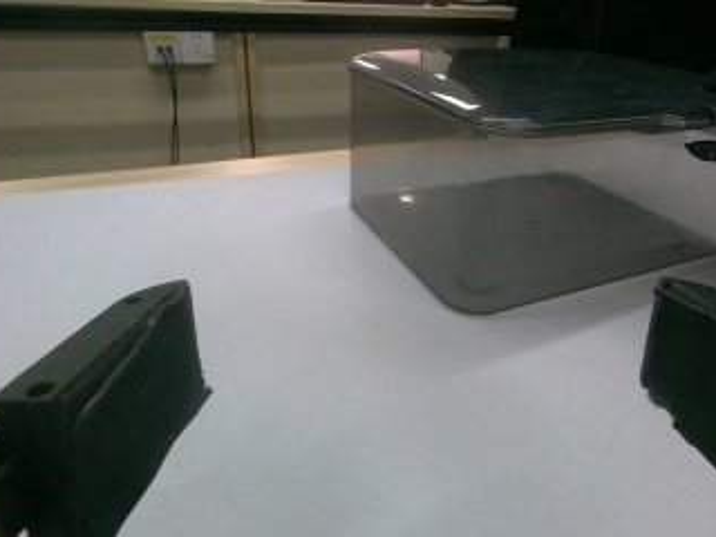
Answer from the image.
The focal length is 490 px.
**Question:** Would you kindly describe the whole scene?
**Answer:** A smoky, see-through container with a glossy dark top rests on a pale, flat surface. Two dark gripper fingers reach in from the left and right edges. Behind the surface are a beige panelled wall and a white outlet with dark cables hanging from it.

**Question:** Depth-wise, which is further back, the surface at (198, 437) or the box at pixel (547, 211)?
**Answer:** box at pixel (547, 211)

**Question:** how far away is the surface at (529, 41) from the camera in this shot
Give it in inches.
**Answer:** 52.2

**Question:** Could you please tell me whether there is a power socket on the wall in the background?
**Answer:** Yes, there is.

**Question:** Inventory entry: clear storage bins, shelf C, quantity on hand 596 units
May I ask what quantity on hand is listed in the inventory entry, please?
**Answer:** The entry lists 596 units on hand.

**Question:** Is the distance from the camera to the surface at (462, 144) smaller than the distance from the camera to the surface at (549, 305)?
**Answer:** yes

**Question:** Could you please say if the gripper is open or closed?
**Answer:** The gripper is open, with its two fingers spread wide apart.

